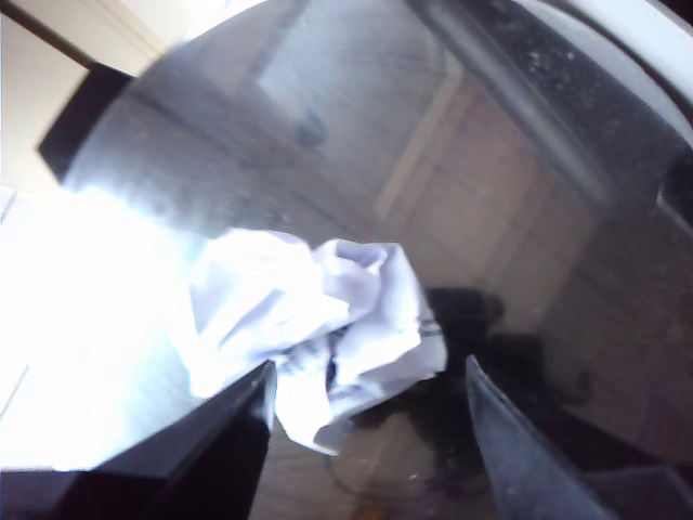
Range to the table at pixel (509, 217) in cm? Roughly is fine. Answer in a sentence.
That's 18 centimetres.
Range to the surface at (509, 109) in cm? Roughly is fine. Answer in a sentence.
That's 19 centimetres.
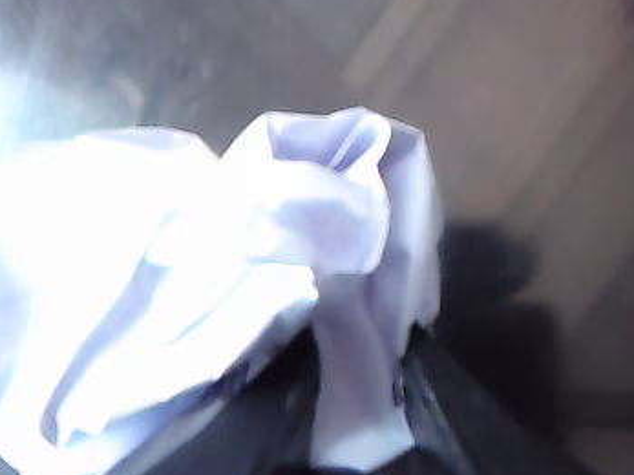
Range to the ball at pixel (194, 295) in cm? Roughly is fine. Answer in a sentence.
That's 10 centimetres.
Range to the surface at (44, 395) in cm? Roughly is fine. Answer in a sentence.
That's 11 centimetres.
